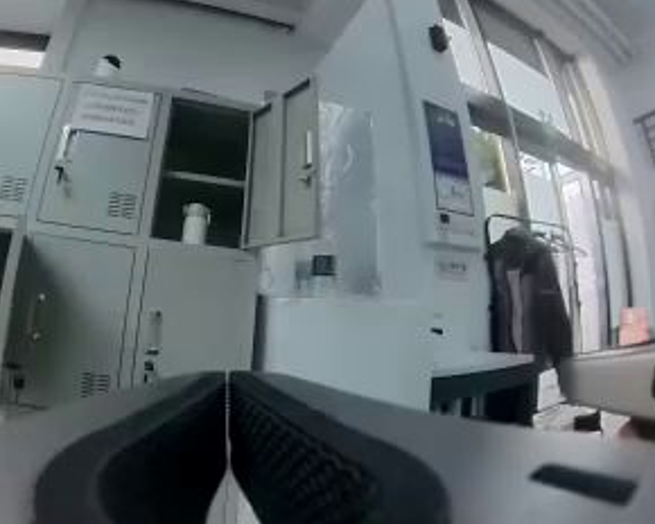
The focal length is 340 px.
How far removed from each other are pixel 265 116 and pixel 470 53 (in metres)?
3.037

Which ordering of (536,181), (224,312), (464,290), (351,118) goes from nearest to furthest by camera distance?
(224,312) < (351,118) < (464,290) < (536,181)

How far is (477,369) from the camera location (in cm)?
133.4

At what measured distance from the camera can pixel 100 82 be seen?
2.319 ft

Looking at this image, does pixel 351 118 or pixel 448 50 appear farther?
pixel 448 50

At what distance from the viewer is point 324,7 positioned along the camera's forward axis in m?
1.394

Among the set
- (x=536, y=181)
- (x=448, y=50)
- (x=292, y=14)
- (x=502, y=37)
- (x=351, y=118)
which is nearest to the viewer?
(x=351, y=118)

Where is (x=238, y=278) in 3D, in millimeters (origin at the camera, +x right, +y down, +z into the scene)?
(-224, 47, 857)

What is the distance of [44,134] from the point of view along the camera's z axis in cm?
62.6

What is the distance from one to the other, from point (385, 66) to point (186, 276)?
1.765 m

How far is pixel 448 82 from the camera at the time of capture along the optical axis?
2112mm

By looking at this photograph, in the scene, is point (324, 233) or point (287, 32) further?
point (287, 32)

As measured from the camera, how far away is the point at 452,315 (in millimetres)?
1864

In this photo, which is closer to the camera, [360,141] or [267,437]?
[267,437]

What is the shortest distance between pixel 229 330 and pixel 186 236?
11.23 inches

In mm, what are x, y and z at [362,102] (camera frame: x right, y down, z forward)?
(220, -837, 1744)

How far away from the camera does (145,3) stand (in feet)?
3.951

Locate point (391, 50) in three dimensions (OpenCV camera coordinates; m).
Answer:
(0.467, -1.279, 1.934)

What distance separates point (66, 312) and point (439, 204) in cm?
176.3

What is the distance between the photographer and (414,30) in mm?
2057

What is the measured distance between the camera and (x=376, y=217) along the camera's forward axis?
3.884 feet

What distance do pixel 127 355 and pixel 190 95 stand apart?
0.728 meters

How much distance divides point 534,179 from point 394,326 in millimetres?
2688
